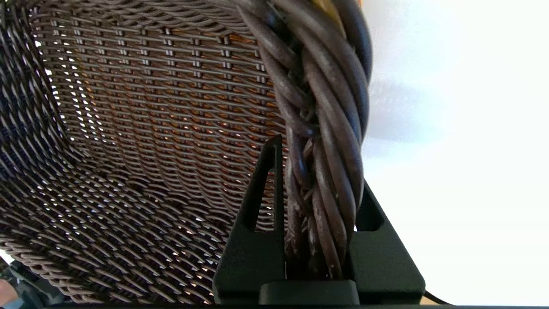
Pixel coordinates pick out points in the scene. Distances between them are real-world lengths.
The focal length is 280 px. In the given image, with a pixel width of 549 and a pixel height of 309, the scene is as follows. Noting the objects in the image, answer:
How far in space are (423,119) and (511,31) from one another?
9.9cm

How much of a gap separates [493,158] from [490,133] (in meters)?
0.028

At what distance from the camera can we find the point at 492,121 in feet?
0.870

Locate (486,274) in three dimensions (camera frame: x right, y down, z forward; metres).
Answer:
(0.260, 0.145, 0.338)

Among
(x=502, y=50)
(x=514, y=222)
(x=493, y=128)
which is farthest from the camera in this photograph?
(x=514, y=222)

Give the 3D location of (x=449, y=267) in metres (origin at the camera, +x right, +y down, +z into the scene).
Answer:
(0.227, 0.144, 0.357)

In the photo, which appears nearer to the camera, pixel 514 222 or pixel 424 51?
pixel 424 51

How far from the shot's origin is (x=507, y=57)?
0.239m

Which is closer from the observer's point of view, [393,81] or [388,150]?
[393,81]

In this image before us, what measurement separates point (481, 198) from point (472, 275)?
118mm

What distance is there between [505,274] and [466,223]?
0.263 ft

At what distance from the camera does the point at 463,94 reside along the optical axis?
0.266 m

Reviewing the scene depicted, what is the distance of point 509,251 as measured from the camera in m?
0.313

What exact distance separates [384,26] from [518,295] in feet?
1.155

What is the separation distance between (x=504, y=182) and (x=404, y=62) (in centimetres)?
16.2

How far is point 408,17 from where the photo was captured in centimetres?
25.9

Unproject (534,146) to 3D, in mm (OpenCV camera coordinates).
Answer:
(244, -9, 259)

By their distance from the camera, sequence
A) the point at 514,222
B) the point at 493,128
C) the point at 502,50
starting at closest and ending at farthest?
the point at 502,50 → the point at 493,128 → the point at 514,222

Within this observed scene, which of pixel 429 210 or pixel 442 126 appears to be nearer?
pixel 442 126

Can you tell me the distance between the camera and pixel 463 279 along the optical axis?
0.356 meters

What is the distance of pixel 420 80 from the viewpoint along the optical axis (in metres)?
0.278

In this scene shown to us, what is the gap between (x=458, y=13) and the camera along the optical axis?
0.241 metres

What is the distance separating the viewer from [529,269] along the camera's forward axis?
0.312 m
